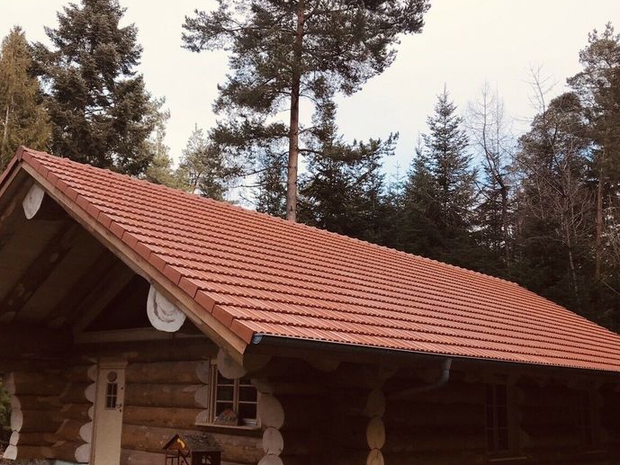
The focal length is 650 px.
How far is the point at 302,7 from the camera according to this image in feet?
69.7

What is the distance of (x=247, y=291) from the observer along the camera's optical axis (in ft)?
21.0

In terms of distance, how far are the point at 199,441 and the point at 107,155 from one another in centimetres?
1631

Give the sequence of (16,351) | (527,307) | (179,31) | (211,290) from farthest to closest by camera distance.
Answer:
(179,31), (527,307), (16,351), (211,290)

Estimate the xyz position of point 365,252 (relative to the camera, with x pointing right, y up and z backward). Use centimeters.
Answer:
(102, -37, -1208)

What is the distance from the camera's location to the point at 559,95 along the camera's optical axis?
98.5ft

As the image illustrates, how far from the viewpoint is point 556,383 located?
1120 centimetres

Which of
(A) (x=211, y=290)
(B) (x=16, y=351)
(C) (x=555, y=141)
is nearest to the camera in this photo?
(A) (x=211, y=290)

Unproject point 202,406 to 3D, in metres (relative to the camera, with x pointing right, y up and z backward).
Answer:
(-1.38, -2.24, -8.21)

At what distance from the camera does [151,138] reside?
123ft

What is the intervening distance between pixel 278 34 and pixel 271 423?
16.1 metres

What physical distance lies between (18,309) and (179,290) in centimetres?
474

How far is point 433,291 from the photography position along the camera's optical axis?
11.0 metres

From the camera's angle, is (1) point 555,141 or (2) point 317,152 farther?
(1) point 555,141

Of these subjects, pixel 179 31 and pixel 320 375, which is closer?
pixel 320 375

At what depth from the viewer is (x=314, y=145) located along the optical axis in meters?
22.3

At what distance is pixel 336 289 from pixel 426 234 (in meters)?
16.9

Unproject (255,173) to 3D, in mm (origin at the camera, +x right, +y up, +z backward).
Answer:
(-1894, 2028, -22330)

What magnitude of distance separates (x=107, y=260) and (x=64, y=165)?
1669 mm

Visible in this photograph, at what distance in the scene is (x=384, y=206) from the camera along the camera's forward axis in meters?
24.3

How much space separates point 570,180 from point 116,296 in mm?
20178

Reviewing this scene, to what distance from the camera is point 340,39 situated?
20.4m

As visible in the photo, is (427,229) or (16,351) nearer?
(16,351)
